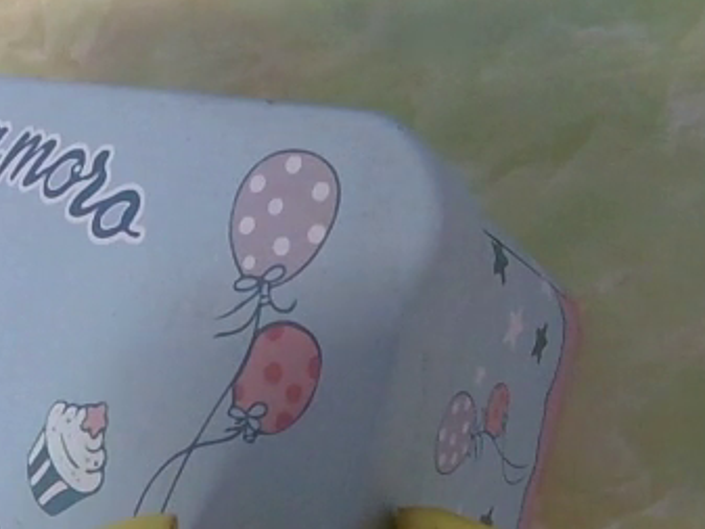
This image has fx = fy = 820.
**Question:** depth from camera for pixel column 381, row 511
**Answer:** About 0.090 m.

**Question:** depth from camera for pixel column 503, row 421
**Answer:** About 0.124 m.

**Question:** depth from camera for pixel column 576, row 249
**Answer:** About 0.159 m.

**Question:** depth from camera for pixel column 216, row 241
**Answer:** About 0.100 m.

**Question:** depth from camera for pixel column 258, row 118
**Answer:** About 0.103 m.

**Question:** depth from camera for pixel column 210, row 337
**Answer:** About 0.097 m.

